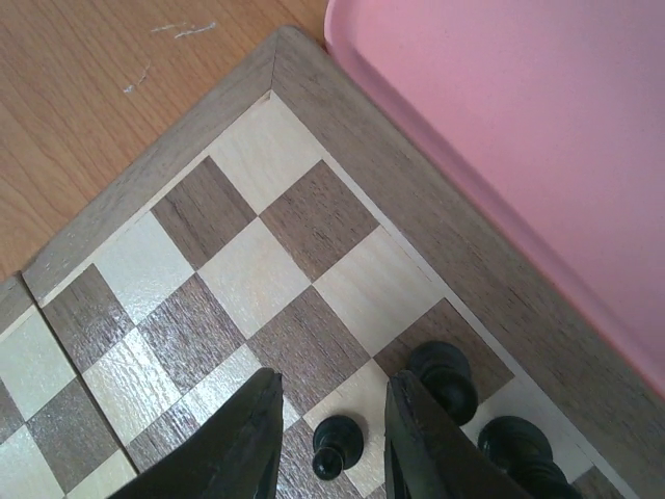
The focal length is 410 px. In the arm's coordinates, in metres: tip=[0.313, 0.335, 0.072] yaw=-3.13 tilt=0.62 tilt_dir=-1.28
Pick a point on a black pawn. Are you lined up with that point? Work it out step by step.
Black pawn: pixel (338, 436)
Where the gripper would land if lowered vertically: (358, 371)
Gap right in the image: about -0.005 m
Gap up in the image: about -0.018 m
Image right, in the arm's axes = (cos(yaw), sin(yaw)) = (cos(-3.13), sin(-3.13)) = (-1.000, -0.012)
Image up, in the arm's axes = (-sin(yaw), cos(yaw)) = (0.012, -1.000)
Move = gap right * image right + gap up * image up = -0.005 * (-1.000, -0.012) + (-0.018) * (0.012, -1.000) = (0.005, 0.018) m
Goal = tip + move = (0.313, 0.335) + (0.005, 0.018) = (0.318, 0.353) m
Distance to move = sqrt(0.005^2 + 0.018^2) = 0.019 m
Lined up (within 0.02 m)? 0.019 < 0.02, so yes
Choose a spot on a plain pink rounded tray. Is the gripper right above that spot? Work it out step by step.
Plain pink rounded tray: pixel (543, 93)
Where the gripper would land if lowered vertically: (358, 371)
Gap right in the image: about 0.066 m
Gap up in the image: about 0.099 m
Image right, in the arm's axes = (cos(yaw), sin(yaw)) = (cos(-3.13), sin(-3.13)) = (-1.000, -0.012)
Image up, in the arm's axes = (-sin(yaw), cos(yaw)) = (0.012, -1.000)
Move = gap right * image right + gap up * image up = 0.066 * (-1.000, -0.012) + 0.099 * (0.012, -1.000) = (-0.065, -0.100) m
Goal = tip + move = (0.313, 0.335) + (-0.065, -0.100) = (0.248, 0.235) m
Distance to move = sqrt((-0.065)^2 + (-0.100)^2) = 0.119 m
Lined up (within 0.02 m)? 0.119 >= 0.02, so no
